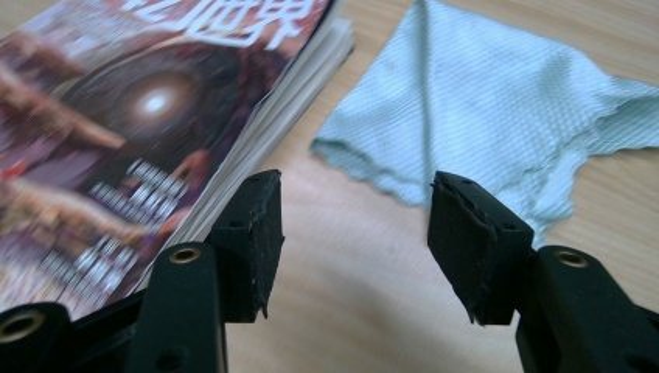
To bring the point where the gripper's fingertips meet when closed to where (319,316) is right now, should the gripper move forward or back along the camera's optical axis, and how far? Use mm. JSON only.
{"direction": "forward", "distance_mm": 24}

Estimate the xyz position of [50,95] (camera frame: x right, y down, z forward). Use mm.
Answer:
(-153, -50, 184)

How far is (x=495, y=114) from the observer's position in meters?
0.174

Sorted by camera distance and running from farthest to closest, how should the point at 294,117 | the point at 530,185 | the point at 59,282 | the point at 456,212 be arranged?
the point at 294,117, the point at 530,185, the point at 59,282, the point at 456,212

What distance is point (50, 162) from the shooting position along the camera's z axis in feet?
0.533

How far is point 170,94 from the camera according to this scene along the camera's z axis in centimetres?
17.8

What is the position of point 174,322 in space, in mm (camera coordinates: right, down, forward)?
(-24, 21, 51)

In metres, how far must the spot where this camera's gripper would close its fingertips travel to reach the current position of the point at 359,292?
0.048

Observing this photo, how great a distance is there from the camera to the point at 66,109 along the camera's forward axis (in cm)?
17.8

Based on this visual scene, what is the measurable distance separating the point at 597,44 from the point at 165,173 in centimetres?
26.8

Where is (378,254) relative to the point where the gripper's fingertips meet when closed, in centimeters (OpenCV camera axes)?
(1.3, 2.3, 3.7)

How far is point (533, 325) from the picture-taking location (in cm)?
6.6

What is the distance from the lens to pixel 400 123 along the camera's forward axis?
17.5 centimetres

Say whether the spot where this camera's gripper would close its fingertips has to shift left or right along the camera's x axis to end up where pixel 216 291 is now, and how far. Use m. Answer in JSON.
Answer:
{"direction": "left", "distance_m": 0.028}

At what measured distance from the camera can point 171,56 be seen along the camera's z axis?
7.59 inches

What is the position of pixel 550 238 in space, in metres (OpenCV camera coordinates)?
(0.102, 0.024, 0.153)

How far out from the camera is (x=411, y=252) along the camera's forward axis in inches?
5.88

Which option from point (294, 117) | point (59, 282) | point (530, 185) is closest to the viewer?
point (59, 282)

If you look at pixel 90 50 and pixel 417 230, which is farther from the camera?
pixel 90 50

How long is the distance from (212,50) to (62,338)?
166 mm

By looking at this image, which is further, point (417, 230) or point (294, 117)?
point (294, 117)

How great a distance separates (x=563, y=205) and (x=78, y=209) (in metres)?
0.219

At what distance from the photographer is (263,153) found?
0.172 m

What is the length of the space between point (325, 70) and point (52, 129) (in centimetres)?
14.7

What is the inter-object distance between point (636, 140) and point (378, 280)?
5.94 inches

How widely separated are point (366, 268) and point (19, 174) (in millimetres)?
169
